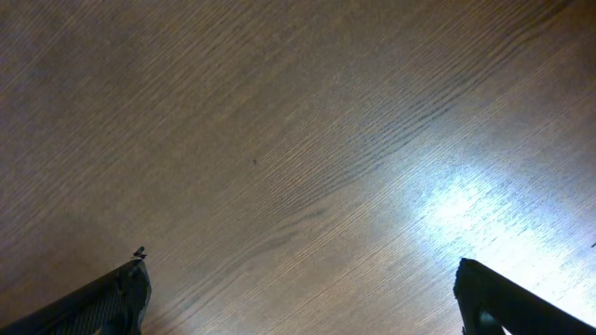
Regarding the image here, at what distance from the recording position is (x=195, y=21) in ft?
0.854

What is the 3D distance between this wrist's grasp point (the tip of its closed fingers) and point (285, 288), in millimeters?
249

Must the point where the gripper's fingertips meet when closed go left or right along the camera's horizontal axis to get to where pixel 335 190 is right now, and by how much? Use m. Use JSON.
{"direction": "right", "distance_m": 0.041}

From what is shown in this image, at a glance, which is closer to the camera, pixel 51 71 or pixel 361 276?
pixel 51 71

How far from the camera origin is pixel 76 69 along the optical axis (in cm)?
26.3

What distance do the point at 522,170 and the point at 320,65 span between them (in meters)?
0.236

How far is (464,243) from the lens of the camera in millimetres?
325

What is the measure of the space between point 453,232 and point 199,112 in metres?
0.286

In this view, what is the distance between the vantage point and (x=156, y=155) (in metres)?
0.284

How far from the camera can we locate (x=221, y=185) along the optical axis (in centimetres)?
29.4

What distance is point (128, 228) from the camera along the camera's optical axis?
29.8 centimetres

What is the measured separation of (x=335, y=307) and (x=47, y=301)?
30.4cm

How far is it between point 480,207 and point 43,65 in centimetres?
43.9

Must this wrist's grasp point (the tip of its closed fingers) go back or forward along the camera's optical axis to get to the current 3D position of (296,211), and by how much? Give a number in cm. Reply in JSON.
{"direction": "forward", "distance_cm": 21.0}

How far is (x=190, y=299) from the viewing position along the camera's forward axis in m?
0.320

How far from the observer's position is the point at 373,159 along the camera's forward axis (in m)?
0.298

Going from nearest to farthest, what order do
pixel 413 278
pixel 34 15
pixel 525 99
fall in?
pixel 34 15
pixel 525 99
pixel 413 278

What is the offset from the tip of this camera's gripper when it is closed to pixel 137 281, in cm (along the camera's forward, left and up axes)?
(-0.5, 4.7, 0.1)

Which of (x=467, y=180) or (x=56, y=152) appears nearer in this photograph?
(x=56, y=152)

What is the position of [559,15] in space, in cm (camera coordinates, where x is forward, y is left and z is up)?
(27.7, -24.4, 14.0)

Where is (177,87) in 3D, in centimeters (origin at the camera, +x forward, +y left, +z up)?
(27.2, 10.6, 7.1)

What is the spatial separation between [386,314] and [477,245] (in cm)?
12.5

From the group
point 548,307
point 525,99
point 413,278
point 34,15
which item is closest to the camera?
point 548,307

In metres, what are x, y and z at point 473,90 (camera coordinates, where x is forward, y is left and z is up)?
(0.288, -0.171, 0.073)

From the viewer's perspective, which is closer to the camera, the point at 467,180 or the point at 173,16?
the point at 173,16

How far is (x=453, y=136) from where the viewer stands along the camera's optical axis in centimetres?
29.7

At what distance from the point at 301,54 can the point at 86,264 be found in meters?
0.298
